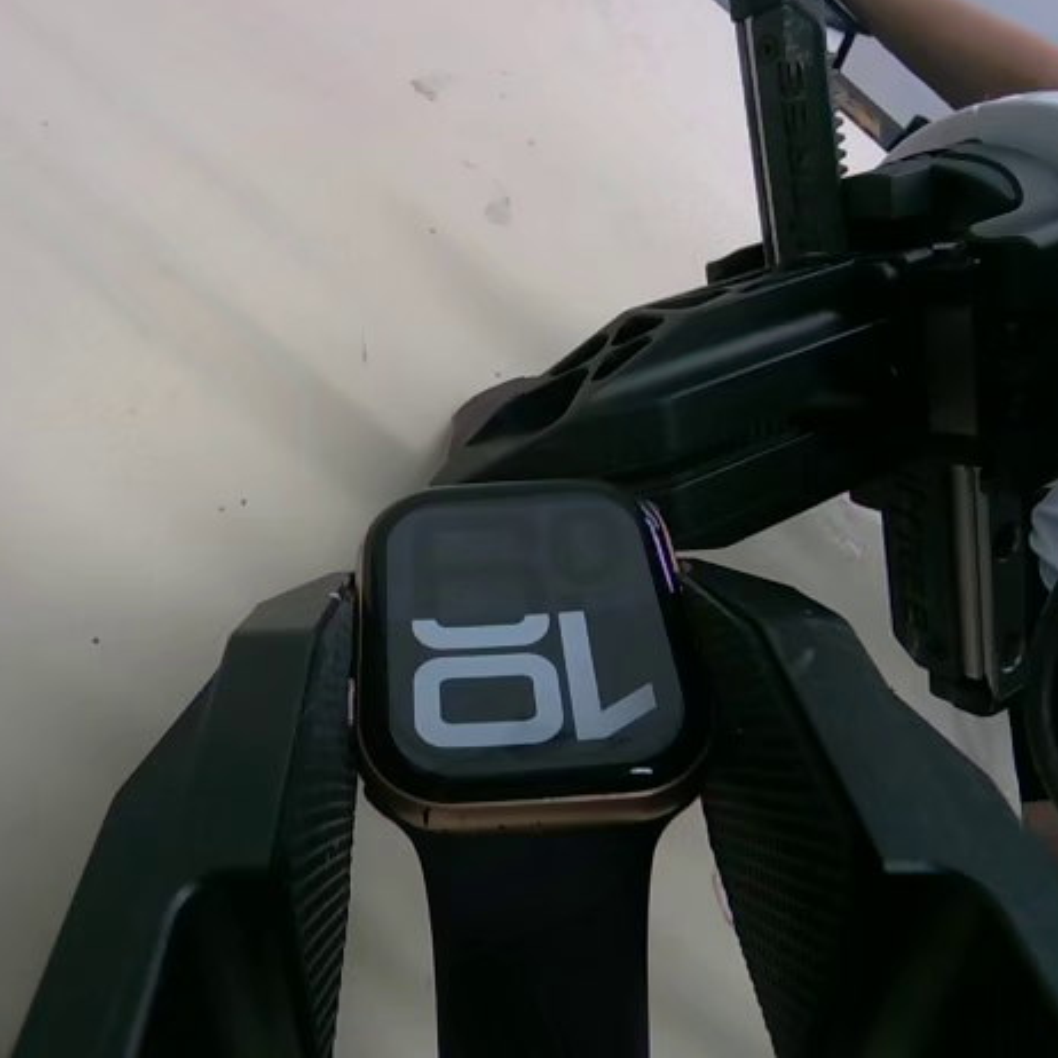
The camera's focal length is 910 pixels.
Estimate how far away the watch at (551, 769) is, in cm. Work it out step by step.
Physical size ~ 3.0 cm
Edges: (360, 769), (699, 769)
Size in pixels = 699 - 360 = 339 px
Depth = focal length * physical size / size in pixels = 910 * 3.0 / 339 = 8.1 cm
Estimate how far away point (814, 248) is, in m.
0.144
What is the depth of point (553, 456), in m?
0.118
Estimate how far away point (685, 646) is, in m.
0.087
